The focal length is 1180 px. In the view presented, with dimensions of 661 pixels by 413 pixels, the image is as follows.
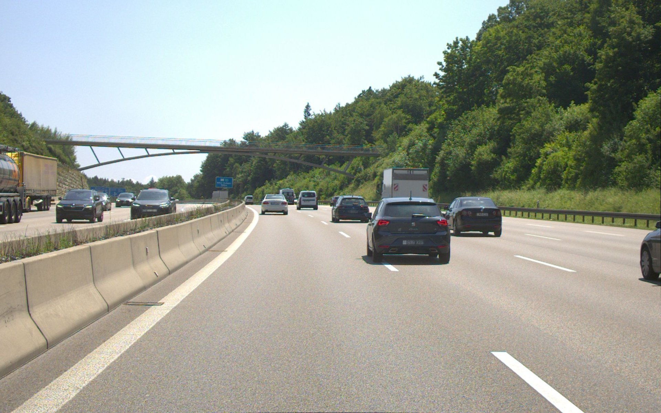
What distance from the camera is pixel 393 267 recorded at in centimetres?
2429

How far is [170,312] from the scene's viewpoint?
14.8 m

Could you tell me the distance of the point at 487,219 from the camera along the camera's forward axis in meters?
41.5

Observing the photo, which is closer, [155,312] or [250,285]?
[155,312]

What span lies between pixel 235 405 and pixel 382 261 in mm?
18184

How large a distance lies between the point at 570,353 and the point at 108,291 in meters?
5.97

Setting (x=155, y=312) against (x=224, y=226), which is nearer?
(x=155, y=312)

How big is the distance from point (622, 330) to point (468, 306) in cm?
312

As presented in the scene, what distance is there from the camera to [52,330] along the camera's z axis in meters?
11.1

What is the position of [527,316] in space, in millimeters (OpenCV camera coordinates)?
(2505, 1420, 14794)

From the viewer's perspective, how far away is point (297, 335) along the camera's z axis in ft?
41.5

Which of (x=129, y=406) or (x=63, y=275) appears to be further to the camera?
(x=63, y=275)

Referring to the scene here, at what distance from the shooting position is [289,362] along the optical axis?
10556mm

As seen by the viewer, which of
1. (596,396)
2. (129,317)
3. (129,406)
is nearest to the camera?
(129,406)

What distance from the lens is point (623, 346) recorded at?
1201cm

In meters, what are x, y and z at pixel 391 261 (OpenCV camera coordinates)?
(1.31, 1.21, 24.40)

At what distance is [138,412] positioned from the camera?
8.09 metres

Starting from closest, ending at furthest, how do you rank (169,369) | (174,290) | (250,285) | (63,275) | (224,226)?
(169,369), (63,275), (174,290), (250,285), (224,226)

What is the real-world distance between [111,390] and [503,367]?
355 centimetres

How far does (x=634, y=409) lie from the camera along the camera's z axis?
8.41 meters

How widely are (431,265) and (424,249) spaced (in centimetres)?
130

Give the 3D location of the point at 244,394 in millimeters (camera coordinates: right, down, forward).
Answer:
(-634, 1443, 8914)

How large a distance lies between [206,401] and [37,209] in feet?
165
